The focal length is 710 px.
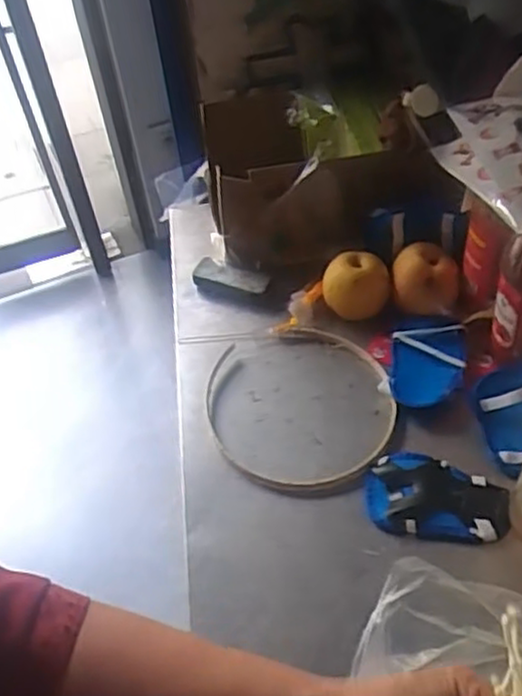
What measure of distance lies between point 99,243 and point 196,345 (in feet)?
4.30

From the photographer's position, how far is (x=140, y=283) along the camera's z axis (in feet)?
7.06

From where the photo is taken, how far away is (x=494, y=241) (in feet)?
2.27

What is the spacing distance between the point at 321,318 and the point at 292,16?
42.7 cm

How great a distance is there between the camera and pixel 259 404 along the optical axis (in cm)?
72.1

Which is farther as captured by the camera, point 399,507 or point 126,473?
point 126,473

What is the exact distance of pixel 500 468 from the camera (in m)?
0.64

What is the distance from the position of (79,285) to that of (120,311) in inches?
10.08

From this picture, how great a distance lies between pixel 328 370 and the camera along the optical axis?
2.464 feet

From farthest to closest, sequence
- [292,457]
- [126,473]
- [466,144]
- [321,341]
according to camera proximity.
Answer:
1. [126,473]
2. [321,341]
3. [292,457]
4. [466,144]

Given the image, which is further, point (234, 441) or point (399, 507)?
point (234, 441)

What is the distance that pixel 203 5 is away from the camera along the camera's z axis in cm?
92.6

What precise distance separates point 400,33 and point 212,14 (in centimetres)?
27.0

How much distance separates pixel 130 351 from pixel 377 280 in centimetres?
149.9

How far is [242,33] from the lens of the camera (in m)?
0.96

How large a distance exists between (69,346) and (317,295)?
164.1 cm

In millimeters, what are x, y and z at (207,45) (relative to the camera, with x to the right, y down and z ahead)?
(-74, -413, 976)

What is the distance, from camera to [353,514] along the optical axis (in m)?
0.63

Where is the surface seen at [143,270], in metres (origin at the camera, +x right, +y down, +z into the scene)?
(-0.350, -0.231, 2.135)

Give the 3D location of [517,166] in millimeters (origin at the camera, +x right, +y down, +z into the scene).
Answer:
(202, -143, 557)

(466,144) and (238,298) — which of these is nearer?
(466,144)

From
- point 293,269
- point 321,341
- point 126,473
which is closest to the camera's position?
point 321,341

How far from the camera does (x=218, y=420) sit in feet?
2.35
